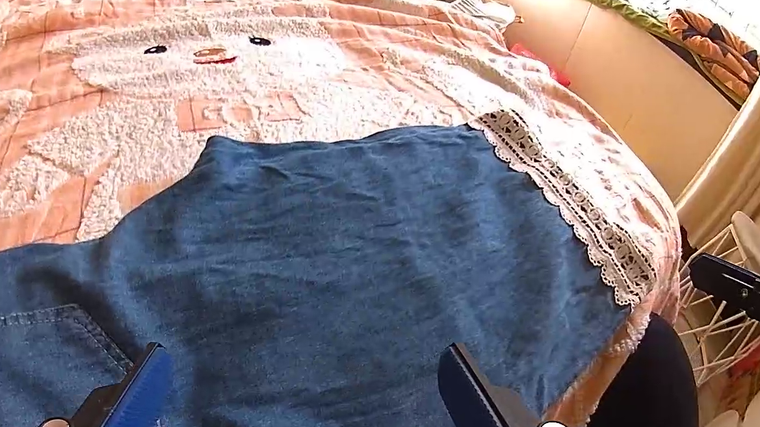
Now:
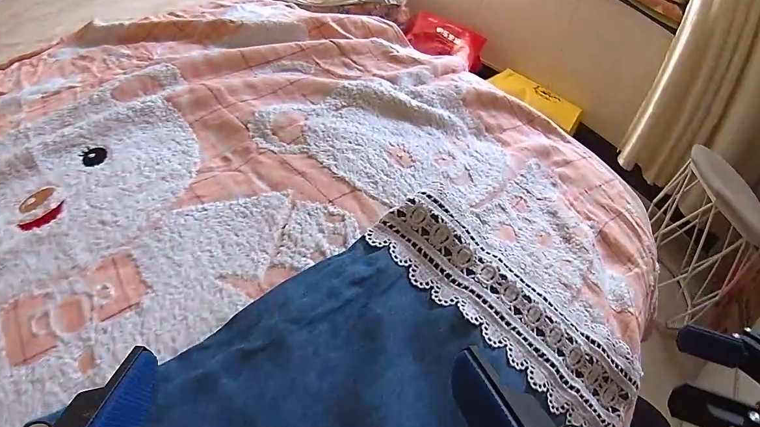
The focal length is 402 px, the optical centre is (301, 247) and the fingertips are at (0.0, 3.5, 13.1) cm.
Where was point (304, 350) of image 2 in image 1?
[426, 156]
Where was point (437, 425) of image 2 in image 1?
[509, 234]
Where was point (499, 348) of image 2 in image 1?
[554, 205]
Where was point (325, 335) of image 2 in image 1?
[440, 154]
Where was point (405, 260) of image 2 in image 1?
[493, 142]
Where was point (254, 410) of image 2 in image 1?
[392, 171]
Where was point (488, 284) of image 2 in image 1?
[548, 169]
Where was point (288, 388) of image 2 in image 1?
[415, 170]
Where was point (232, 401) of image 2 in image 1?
[377, 163]
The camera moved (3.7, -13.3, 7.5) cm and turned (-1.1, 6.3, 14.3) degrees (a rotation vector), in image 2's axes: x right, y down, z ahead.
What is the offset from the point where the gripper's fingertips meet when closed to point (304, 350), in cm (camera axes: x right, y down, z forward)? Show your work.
In image 1: (426, 156)
Lens distortion: small
Corrected for the turn = (426, 156) rotated by (1.1, -6.3, -14.3) degrees = (353, 128)
Disparity in y = 128 − 350 = -222 px
Pixels from centre = 128 − 247 = -119 px
Depth = (focal length × move down − pixels from centre × move ahead) ÷ disparity = (402 × (-13.3) − (-119) × 7.5) ÷ (-222) = (-5346.6 − (-892.5)) ÷ (-222) = -4454.1 ÷ (-222) = 20.1 cm
Right of the camera ≈ 0.2 cm
Down from the camera ≈ 5.3 cm
Offset = (right, down, depth) − fingertips = (0.2, 5.3, 20.1) − (0.0, 3.5, 13.1) = (0.2, 1.8, 7.0) cm
Is that point where the fingertips would close? no
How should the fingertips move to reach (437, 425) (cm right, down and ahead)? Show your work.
In image 1: (509, 234)
Lens distortion: too large to triangulate
Depth by eye ≈ 17.8 cm
Right of the camera ≈ 6.8 cm
Down from the camera ≈ 8.9 cm
Offset = (right, down, depth) − fingertips = (6.8, 8.9, 17.8) − (0.0, 3.5, 13.1) = (6.8, 5.4, 4.7) cm
Is that point where the fingertips would close? no
